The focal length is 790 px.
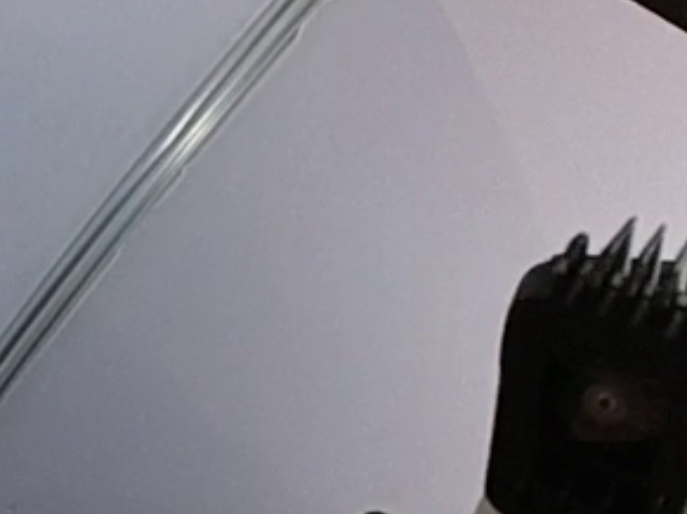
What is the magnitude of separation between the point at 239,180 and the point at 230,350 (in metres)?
0.18

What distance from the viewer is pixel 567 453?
11.8 cm

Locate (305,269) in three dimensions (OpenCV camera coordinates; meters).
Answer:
(-0.037, 0.013, 0.783)

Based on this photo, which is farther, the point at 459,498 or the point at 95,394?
the point at 95,394

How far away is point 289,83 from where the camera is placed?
0.86 m

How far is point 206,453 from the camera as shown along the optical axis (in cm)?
73.0

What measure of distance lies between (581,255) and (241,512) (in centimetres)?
64.9

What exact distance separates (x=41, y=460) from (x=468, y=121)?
0.56m

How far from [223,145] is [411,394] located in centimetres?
33.7

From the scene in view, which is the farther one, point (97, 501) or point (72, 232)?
point (72, 232)

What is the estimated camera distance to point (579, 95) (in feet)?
2.64

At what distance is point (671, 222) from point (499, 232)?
6.87 inches

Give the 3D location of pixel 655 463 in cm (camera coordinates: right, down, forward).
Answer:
(4.7, 3.0, 11.0)

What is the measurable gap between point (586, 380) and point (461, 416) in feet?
2.02

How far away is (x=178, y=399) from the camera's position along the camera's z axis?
753 millimetres

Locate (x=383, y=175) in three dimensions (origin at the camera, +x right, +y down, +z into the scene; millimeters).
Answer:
(41, -83, 809)

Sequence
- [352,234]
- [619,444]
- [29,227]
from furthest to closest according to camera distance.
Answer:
1. [352,234]
2. [29,227]
3. [619,444]

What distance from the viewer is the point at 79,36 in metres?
0.65

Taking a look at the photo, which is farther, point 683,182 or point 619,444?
point 683,182

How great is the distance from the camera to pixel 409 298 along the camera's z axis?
2.488 ft

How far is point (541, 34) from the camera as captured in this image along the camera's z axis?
836 millimetres

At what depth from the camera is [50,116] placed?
2.216 feet

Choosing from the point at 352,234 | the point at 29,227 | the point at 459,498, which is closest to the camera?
the point at 459,498
